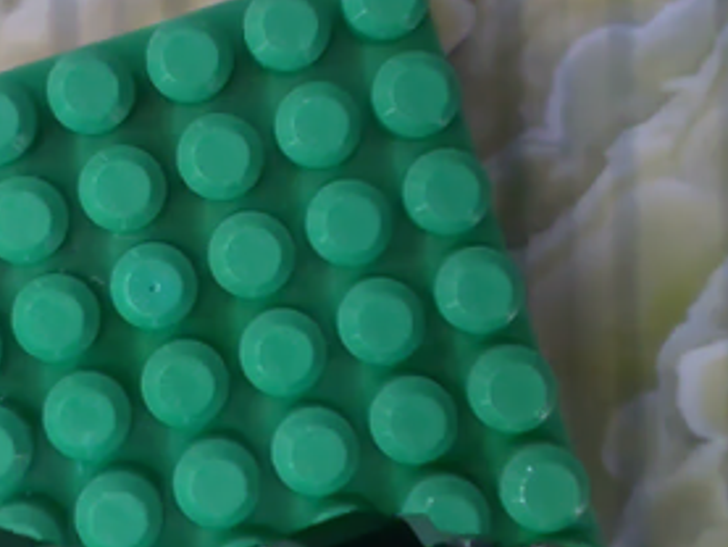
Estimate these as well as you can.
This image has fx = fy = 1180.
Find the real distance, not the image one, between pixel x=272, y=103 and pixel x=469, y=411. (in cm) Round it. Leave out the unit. 11
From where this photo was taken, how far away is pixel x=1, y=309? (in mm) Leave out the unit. 357
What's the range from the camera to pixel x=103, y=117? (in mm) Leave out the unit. 350
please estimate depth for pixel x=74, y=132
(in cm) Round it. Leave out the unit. 35
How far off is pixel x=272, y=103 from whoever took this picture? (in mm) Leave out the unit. 365
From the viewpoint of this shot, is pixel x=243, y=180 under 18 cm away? no
